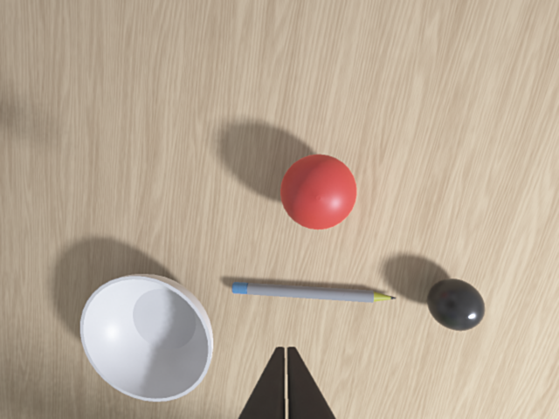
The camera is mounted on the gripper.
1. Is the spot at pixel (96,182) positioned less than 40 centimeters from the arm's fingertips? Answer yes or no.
yes
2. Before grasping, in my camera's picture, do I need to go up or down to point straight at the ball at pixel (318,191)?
Up, in the image.
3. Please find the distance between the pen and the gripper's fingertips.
I'd put it at 13.7 centimeters.
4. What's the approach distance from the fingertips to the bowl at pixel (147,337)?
Looks like 14.1 centimeters.
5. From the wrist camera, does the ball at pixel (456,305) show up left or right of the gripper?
Easy: right.
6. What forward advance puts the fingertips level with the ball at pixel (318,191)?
The ball at pixel (318,191): 8.9 centimeters.
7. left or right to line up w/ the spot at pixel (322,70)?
From what I can see, right.
